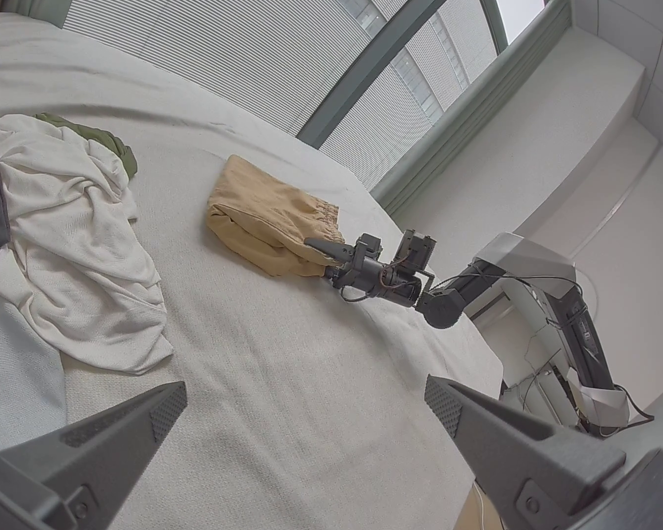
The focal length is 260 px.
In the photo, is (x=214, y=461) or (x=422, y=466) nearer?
(x=214, y=461)

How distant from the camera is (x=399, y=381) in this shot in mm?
400

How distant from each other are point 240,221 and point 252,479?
0.284 metres

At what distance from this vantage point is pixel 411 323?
563mm

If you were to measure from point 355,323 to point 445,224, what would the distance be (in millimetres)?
1851

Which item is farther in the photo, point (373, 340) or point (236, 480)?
point (373, 340)

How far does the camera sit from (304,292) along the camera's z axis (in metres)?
0.384

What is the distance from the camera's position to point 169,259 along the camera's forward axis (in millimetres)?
243

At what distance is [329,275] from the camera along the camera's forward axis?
0.445m

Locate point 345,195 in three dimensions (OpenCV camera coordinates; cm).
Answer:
(5.9, -27.7, 100.3)

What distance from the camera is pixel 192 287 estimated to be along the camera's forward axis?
9.69 inches

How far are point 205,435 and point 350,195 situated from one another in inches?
40.32

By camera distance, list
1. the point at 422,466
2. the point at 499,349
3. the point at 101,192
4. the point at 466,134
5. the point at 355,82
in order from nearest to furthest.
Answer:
the point at 101,192 < the point at 422,466 < the point at 355,82 < the point at 466,134 < the point at 499,349

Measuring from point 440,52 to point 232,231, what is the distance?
70.07 inches

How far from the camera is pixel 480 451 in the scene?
57 mm

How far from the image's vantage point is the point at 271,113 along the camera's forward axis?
3.908 feet

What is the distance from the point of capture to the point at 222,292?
273 millimetres

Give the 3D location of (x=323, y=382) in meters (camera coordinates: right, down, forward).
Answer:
(-0.007, 0.142, 0.292)

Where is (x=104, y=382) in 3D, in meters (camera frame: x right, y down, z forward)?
(-0.161, 0.088, 0.131)

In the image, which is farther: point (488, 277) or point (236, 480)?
point (488, 277)

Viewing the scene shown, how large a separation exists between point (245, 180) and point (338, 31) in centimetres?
120.0

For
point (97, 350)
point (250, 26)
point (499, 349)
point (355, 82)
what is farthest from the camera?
point (499, 349)

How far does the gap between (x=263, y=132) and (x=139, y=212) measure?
2.525ft
